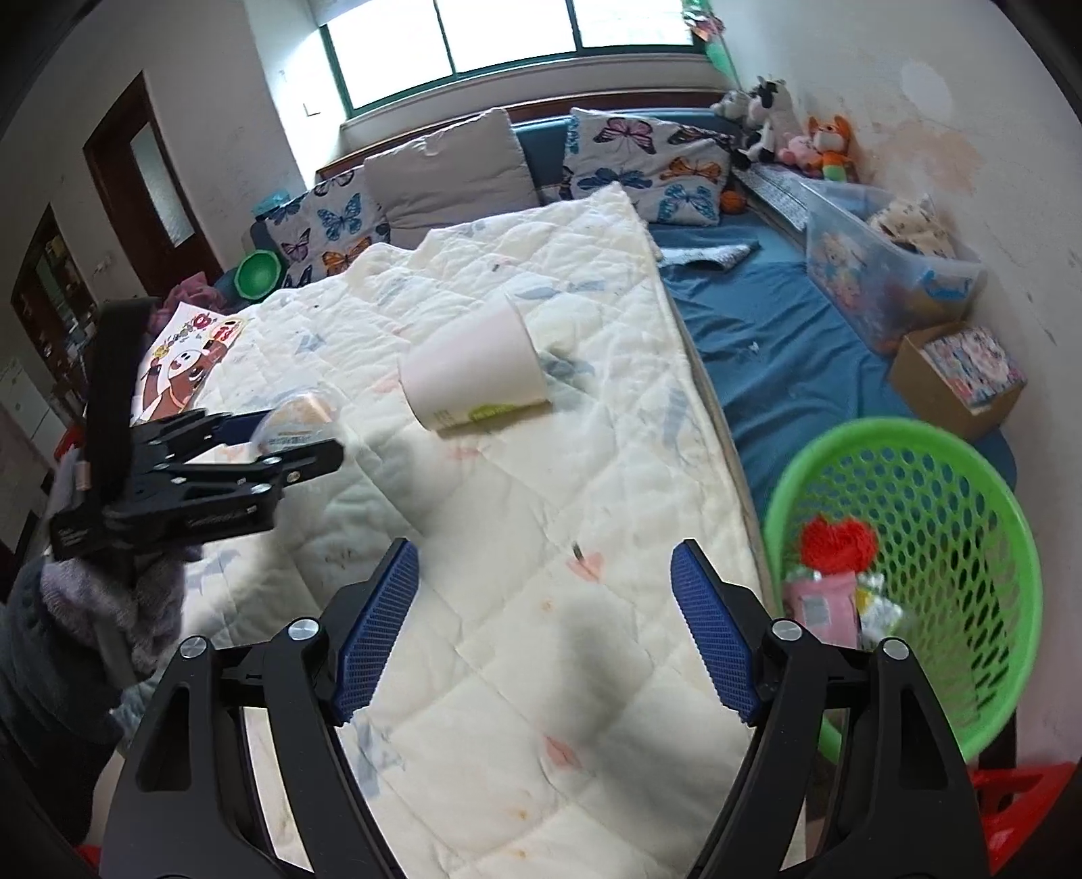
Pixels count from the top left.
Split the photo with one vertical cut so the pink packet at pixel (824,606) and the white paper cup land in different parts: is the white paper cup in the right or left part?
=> left
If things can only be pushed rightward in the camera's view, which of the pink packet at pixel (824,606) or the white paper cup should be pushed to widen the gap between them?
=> the pink packet
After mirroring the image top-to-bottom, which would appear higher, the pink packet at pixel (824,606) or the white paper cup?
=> the pink packet
